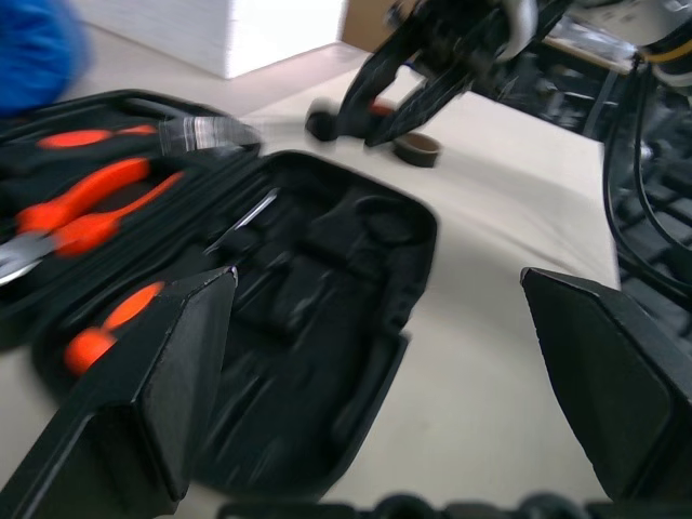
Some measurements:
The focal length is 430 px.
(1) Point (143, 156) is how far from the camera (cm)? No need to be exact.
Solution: About 26 cm from the camera.
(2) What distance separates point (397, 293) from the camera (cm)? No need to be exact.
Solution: Its depth is about 24 cm.
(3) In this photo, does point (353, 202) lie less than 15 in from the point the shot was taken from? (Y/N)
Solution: Y
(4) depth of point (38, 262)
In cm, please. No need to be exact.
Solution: Around 18 cm.
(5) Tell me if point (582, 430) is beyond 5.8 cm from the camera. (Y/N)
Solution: Y
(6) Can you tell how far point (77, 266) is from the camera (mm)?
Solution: The depth is 183 mm.
